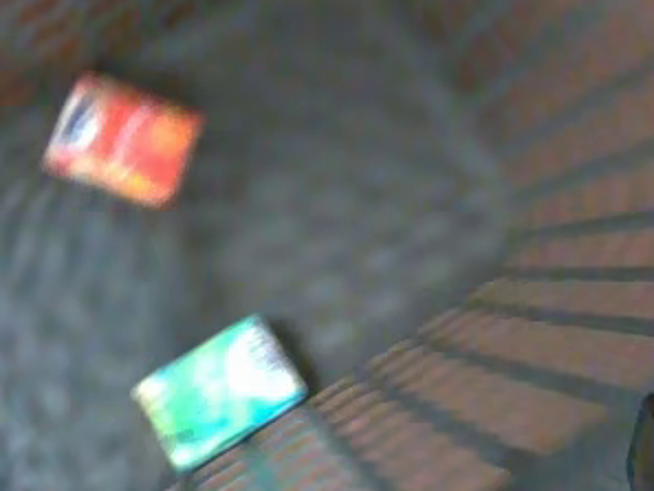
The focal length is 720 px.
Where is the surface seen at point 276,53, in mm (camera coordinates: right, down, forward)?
(-32, -120, 440)

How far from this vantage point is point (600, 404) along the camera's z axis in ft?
0.789

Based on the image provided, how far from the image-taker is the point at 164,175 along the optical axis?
39.7 centimetres

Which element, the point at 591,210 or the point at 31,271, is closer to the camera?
the point at 591,210

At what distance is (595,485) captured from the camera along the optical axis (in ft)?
0.665

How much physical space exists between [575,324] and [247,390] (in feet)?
0.571

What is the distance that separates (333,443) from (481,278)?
0.161 m

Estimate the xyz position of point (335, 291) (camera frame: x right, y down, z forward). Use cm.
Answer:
(0.4, 2.7, 42.9)

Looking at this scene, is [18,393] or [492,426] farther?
[18,393]

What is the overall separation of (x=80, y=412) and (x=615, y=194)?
306 millimetres

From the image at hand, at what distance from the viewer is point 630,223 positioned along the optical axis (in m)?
0.341

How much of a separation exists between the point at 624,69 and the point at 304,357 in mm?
228

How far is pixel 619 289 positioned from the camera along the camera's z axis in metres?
0.316

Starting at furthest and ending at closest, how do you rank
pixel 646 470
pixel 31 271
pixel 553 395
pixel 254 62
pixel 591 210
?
pixel 254 62 > pixel 31 271 > pixel 591 210 > pixel 553 395 > pixel 646 470

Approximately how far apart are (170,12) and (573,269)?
261 mm

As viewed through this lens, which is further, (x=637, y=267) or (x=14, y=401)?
(x=14, y=401)

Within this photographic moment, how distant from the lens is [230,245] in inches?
16.64

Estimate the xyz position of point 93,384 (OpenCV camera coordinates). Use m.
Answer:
(-0.132, 0.078, 0.402)

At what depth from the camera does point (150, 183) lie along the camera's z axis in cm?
39.6

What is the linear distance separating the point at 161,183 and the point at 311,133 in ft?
0.324

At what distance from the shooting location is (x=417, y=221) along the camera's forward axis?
442mm

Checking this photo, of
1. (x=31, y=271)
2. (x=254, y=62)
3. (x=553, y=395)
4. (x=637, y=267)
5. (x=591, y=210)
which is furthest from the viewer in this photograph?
(x=254, y=62)

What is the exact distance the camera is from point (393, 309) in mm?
434
